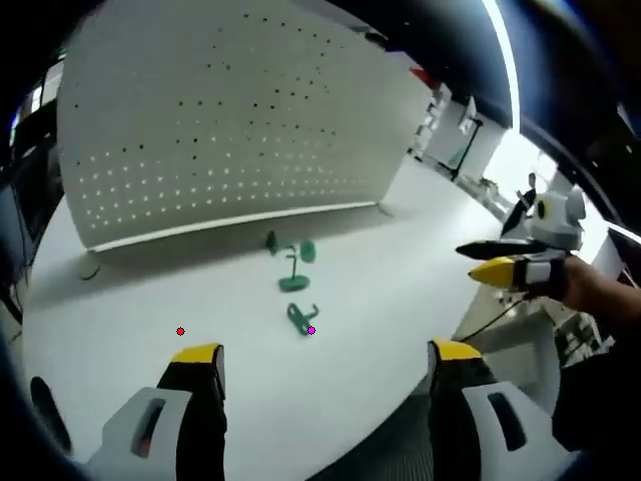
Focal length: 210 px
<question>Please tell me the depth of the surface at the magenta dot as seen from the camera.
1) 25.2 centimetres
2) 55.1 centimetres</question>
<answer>1</answer>
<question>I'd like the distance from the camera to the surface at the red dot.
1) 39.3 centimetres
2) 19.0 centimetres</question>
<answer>2</answer>
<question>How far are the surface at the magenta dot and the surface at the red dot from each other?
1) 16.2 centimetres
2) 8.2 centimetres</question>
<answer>1</answer>
